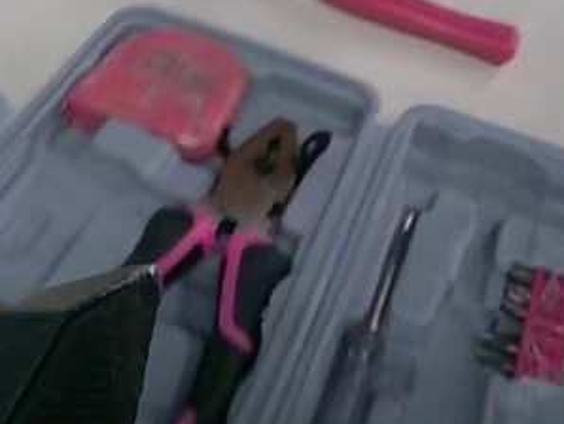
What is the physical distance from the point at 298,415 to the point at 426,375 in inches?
1.89

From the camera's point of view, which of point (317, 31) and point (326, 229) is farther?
point (317, 31)

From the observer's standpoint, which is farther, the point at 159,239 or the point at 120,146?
the point at 120,146

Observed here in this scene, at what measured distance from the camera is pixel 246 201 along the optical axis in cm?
26.5

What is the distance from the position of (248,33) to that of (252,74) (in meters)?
0.05

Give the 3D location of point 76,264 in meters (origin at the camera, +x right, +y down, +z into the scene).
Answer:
(-0.067, 0.017, 0.250)

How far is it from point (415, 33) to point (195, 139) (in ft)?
0.45

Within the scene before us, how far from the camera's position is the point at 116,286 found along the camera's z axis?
8.8 cm

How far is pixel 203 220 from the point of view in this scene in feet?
0.83

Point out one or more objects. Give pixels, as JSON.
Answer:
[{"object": "clear-handled screwdriver", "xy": [360, 385]}]

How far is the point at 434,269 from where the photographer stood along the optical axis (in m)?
0.26

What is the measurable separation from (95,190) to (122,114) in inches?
1.30

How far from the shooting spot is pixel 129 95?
289 mm

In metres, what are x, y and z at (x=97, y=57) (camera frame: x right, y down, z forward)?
(-0.073, -0.062, 0.306)

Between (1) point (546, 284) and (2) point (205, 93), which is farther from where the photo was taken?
(2) point (205, 93)

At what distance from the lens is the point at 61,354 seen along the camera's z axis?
0.07 m

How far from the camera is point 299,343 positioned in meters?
0.23

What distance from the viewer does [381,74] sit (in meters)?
0.34
